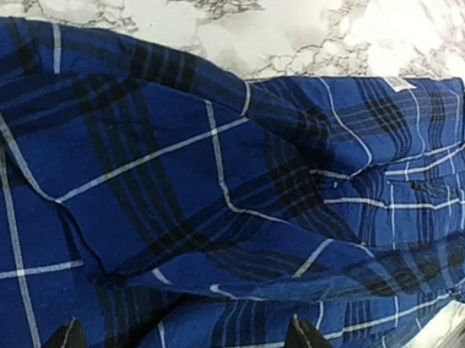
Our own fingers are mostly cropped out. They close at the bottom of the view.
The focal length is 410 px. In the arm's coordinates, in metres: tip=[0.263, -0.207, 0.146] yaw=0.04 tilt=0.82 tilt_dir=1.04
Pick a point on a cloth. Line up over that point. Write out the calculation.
Cloth: at (153, 197)
Spot straight below the gripper: (66, 283)
Offset right in the image ~ 0.049 m
Offset up in the image ~ 0.047 m
Image right, in the arm's axes = (cos(yaw), sin(yaw)) = (cos(0.04), sin(0.04)) = (0.999, 0.040)
Image up, in the arm's axes = (-sin(yaw), cos(yaw)) = (-0.040, 0.999)
Move = offset right * image right + offset up * image up = 0.049 * (0.999, 0.040) + 0.047 * (-0.040, 0.999) = (0.047, 0.049) m
Target = tip + move = (0.263, -0.207) + (0.047, 0.049) = (0.310, -0.158) m
Distance to move = sqrt(0.047**2 + 0.049**2) = 0.068 m
Lined up already (within 0.02 m)? 0.068 >= 0.02, so no
